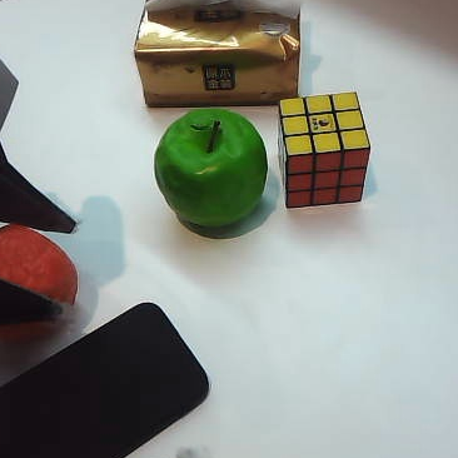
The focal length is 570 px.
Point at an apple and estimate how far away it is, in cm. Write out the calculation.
Pixel: (210, 163)
Endpoints: (210, 109), (210, 227)
Apparent span = 227 - 109 = 118 px
True span ≈ 8.2 cm
Depth = focal length * true span / apparent span = 570 * 8.2 / 118 = 39.6 cm
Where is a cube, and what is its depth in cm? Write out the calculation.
Pixel: (324, 144)
Endpoints: (319, 96), (329, 203)
Apparent span = sqrt((329 - 319)^2 + (203 - 96)^2) = 107 px
True span ≈ 7.8 cm
Depth = focal length * true span / apparent span = 570 * 7.8 / 107 = 41.6 cm
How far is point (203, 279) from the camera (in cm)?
40.3
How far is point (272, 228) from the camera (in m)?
0.42
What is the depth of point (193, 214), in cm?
39.6
